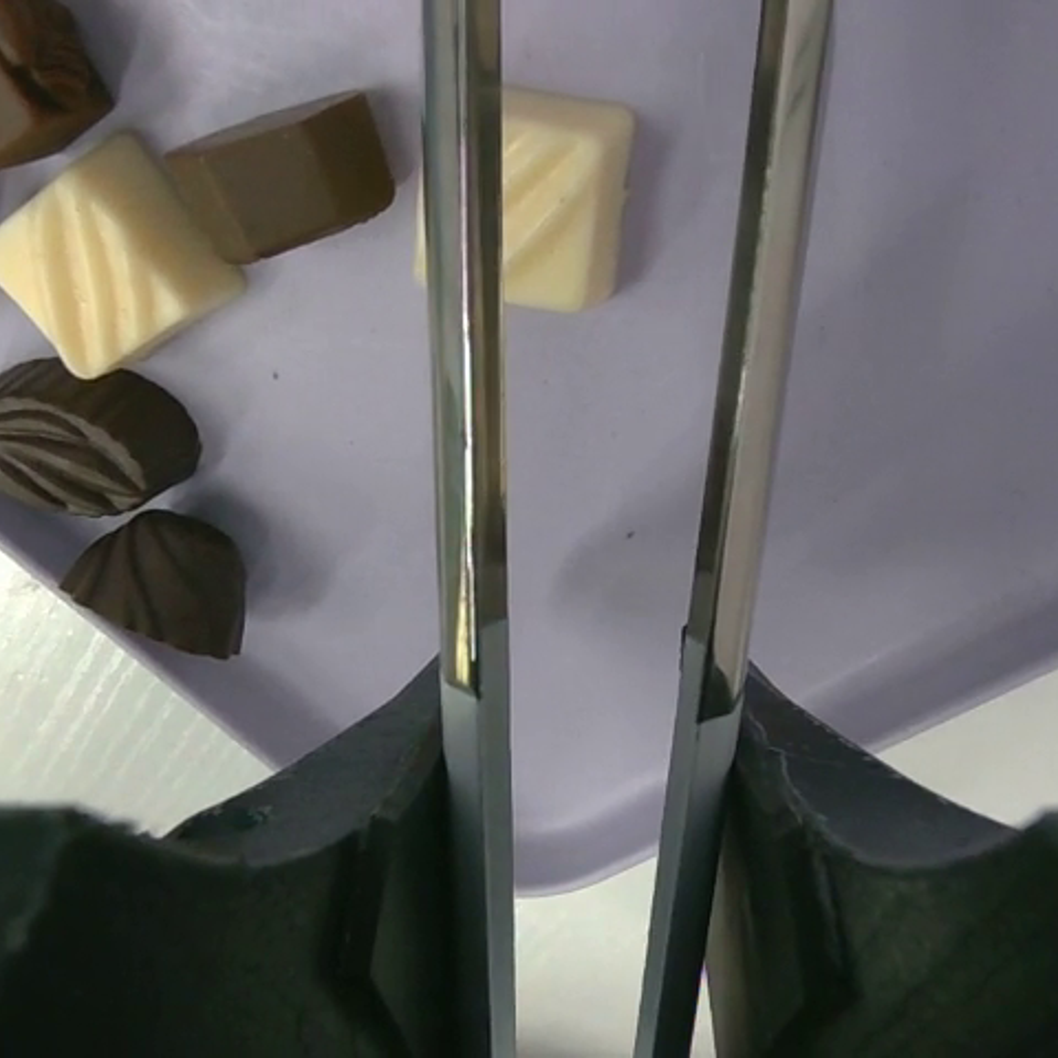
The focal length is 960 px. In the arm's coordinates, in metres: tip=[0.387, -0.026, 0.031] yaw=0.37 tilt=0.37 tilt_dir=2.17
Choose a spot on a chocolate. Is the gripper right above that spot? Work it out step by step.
Chocolate: at (80, 446)
Going straight down, the gripper lands at: (599, 574)
Error right in the image ≈ -0.080 m
Error up in the image ≈ 0.027 m
Image right, in the arm's axes = (cos(yaw), sin(yaw)) = (cos(0.37), sin(0.37)) = (0.932, 0.362)
Image up, in the arm's axes = (-sin(yaw), cos(yaw)) = (-0.362, 0.932)
Move = error right * image right + error up * image up = -0.080 * (0.932, 0.362) + 0.027 * (-0.362, 0.932) = (-0.084, -0.004) m
Target = tip + move = (0.387, -0.026) + (-0.084, -0.004) = (0.303, -0.030) m
Length of the move = sqrt((-0.084)^2 + (-0.004)^2) = 0.084 m
Lined up (within 0.02 m)? 0.084 >= 0.02, so no
